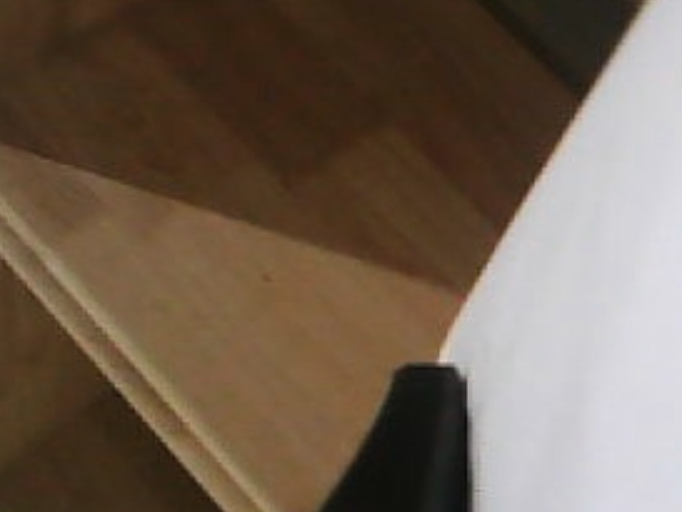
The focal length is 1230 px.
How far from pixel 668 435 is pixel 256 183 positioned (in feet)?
1.811

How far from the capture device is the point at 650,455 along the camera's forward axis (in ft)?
0.225

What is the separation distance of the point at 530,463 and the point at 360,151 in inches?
21.11

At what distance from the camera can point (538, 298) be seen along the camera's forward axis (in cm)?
11.0

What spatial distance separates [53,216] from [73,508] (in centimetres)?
52.9

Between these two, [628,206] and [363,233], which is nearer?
[628,206]

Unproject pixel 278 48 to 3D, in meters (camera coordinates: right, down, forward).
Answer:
(-0.033, -0.109, 0.649)

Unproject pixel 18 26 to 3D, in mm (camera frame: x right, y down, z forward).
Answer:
(-148, -107, 582)

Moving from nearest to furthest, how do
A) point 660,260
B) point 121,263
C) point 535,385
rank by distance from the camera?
point 660,260, point 535,385, point 121,263

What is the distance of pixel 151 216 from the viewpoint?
59.6cm

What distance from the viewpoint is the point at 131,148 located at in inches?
23.96

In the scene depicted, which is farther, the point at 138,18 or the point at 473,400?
the point at 138,18

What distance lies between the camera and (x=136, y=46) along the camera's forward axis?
63.1 cm

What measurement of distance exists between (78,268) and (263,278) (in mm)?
83

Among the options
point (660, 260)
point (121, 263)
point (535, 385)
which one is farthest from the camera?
point (121, 263)

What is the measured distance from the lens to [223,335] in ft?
1.898

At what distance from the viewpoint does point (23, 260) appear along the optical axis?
23.53 inches

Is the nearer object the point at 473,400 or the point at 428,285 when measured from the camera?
the point at 473,400

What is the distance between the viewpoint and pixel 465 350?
0.464 ft

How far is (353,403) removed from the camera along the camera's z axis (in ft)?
1.893

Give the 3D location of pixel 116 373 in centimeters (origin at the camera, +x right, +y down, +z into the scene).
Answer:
(-10.1, 5.3, 58.6)

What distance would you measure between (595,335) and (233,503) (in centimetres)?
50.4

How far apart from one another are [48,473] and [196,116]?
21.04 inches
